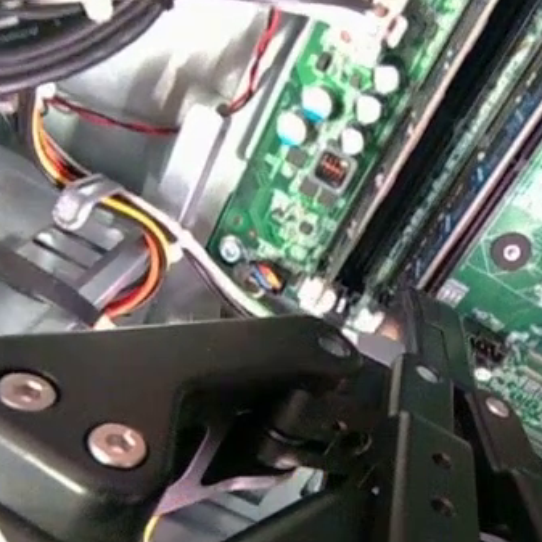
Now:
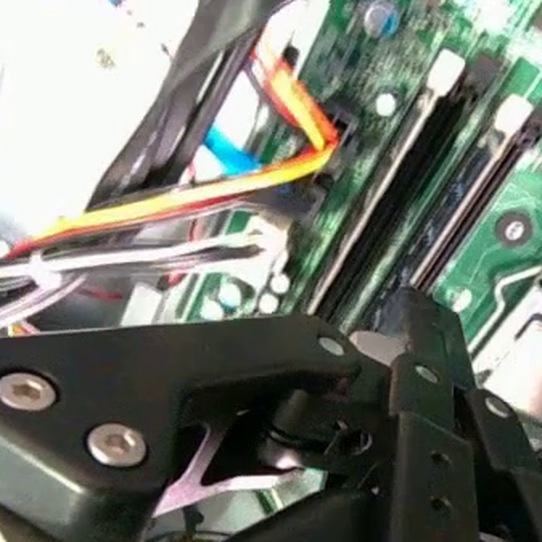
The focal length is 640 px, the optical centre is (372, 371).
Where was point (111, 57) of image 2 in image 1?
out of view
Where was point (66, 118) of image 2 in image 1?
out of view
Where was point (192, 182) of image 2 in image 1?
out of view
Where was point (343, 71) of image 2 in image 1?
out of view
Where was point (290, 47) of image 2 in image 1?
out of view
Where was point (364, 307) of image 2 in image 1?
[487, 123]
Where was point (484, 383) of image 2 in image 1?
out of view
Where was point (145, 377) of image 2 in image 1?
on the gripper
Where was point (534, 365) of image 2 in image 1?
out of view
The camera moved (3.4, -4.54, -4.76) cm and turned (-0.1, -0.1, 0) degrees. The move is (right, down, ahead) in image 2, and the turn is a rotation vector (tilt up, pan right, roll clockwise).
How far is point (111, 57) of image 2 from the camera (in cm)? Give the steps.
In image 1: out of view, so can't triangulate
Estimated depth: about 14.6 cm
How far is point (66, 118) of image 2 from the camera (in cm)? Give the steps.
In image 1: out of view, so can't triangulate
Estimated depth: about 21.1 cm
